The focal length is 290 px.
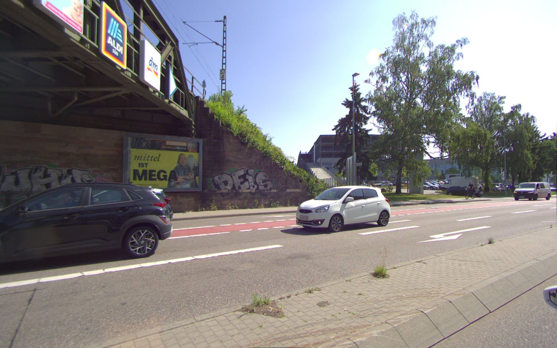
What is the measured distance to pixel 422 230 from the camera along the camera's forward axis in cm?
872

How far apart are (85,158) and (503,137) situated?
50.9m

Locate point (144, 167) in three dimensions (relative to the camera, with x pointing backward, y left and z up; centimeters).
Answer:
(-1453, 691, 43)

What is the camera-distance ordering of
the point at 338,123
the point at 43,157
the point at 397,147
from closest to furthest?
the point at 43,157, the point at 397,147, the point at 338,123

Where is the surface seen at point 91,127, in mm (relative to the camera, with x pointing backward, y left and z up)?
(-13501, 8928, 2191)

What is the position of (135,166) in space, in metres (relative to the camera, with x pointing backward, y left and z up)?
(-14.27, 7.23, 0.44)

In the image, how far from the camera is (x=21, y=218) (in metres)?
5.01

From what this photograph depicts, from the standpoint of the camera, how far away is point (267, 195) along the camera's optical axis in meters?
18.8

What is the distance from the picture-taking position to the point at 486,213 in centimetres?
1423

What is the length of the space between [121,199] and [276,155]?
1405 centimetres

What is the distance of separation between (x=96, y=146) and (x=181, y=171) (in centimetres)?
403

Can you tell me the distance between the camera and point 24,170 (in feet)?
39.9

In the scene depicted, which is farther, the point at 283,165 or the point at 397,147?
the point at 397,147

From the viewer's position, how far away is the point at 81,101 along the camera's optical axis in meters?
13.0

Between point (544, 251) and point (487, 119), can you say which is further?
point (487, 119)

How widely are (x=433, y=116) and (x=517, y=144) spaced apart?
1145 inches

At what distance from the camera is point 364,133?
35881 millimetres

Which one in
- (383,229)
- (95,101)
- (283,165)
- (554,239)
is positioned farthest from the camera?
(283,165)

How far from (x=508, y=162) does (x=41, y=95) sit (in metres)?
54.3

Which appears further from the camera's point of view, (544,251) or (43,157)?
(43,157)

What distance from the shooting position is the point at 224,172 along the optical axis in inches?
677

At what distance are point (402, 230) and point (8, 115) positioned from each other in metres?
17.4

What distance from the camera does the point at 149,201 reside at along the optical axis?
6.32 metres
